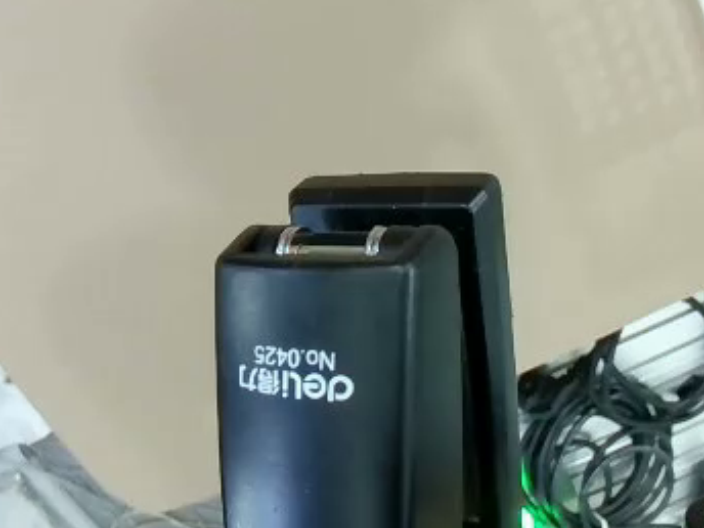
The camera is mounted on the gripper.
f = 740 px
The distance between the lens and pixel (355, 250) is 9 cm.
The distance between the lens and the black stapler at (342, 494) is 9 cm.
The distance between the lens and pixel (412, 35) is 33 cm.
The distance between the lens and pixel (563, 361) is 56 cm.
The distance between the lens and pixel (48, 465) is 156 cm.
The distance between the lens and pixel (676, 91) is 35 cm.
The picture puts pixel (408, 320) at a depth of 9 cm.
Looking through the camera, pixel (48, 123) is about 35 cm away.
